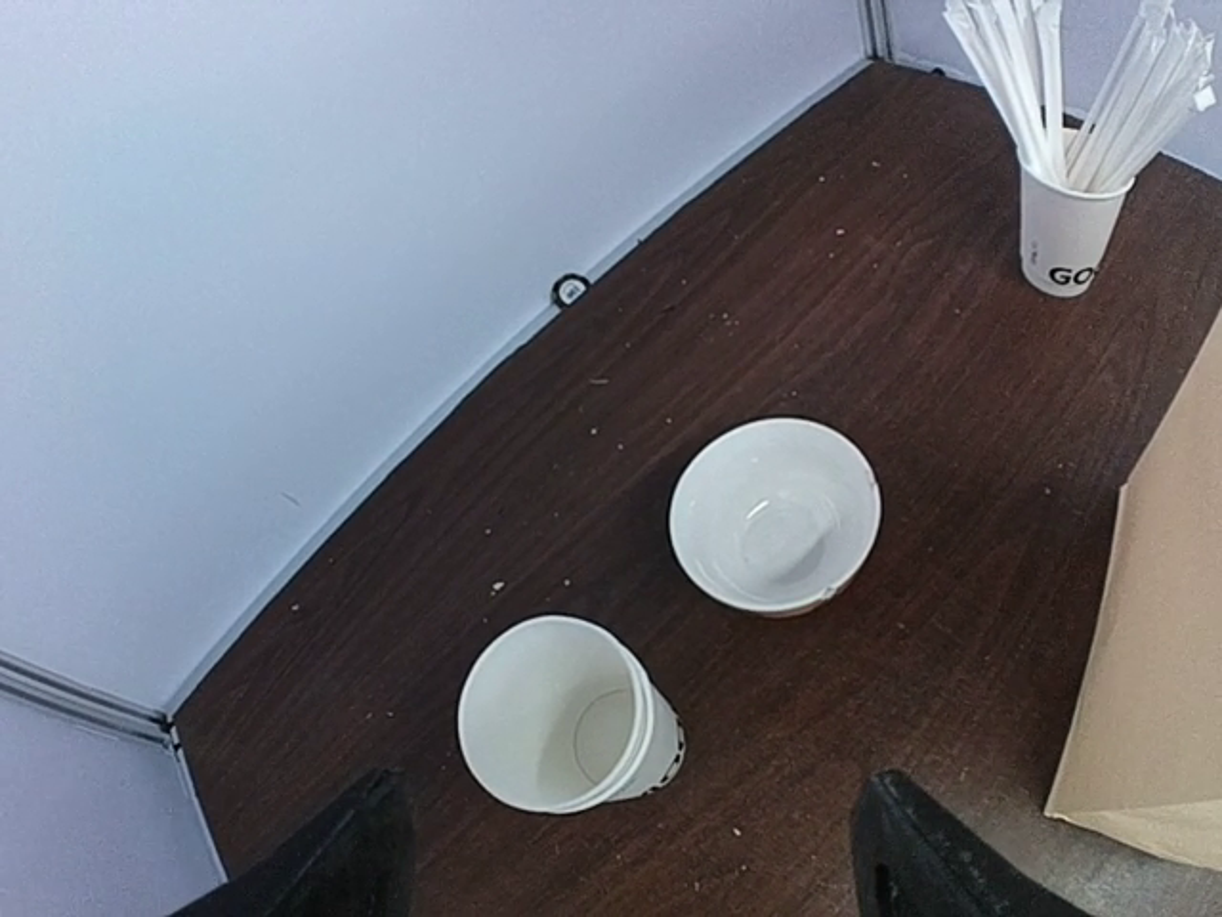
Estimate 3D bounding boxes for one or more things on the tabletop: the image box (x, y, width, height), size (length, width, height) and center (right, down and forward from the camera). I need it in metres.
1. white paper cup: [458, 615, 227, 199], [0.088, 0.088, 0.126], [-0.008, 0.141, 0.310] m
2. white bowl: [670, 418, 212, 199], [0.114, 0.110, 0.060], [0.100, 0.042, 0.370] m

